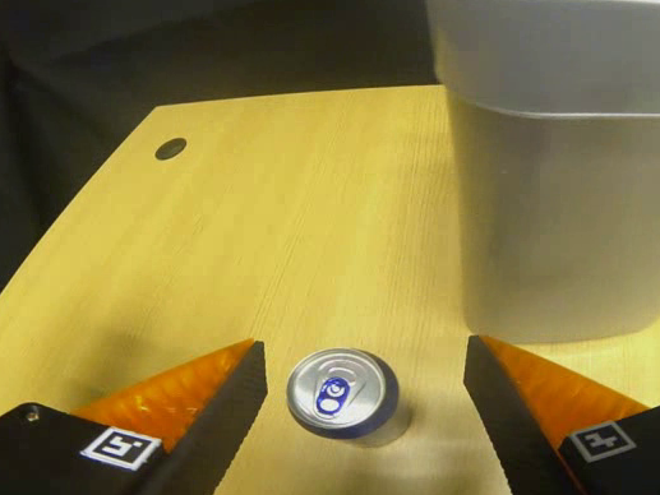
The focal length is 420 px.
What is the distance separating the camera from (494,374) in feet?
0.420

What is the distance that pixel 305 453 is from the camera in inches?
10.60

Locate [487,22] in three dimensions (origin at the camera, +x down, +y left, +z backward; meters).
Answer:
(-0.068, -0.042, -0.088)

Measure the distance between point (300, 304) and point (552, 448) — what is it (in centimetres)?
28.3

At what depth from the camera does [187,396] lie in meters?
0.114

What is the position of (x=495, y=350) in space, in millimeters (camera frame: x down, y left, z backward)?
(45, -59, -136)

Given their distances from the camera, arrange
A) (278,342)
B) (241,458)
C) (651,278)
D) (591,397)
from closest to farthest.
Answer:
(591,397), (651,278), (241,458), (278,342)

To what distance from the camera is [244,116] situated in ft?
1.832

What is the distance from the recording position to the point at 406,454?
25.4 centimetres

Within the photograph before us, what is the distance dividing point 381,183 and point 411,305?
0.159 m

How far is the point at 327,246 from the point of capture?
1.257ft

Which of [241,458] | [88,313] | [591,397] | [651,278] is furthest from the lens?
[88,313]

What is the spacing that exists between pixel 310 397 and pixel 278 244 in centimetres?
22.4

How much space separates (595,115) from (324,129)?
1.402 ft

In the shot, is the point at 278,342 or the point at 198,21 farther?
the point at 198,21

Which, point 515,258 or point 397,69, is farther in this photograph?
point 397,69

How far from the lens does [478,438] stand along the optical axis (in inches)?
9.75

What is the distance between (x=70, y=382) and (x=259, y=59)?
54.6cm

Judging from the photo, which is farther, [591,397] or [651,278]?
[651,278]

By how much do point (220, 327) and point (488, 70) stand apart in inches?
12.66

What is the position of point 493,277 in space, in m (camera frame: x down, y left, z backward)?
(0.021, -0.087, -0.208)

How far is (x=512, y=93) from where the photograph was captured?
4.06 inches

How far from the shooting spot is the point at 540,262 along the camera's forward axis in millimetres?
179
